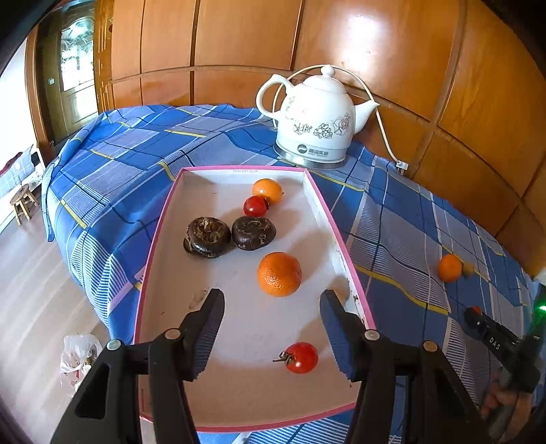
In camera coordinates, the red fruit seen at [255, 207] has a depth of 24 centimeters.
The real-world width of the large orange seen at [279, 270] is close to 4 centimeters.
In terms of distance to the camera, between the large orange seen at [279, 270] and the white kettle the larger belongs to the white kettle.
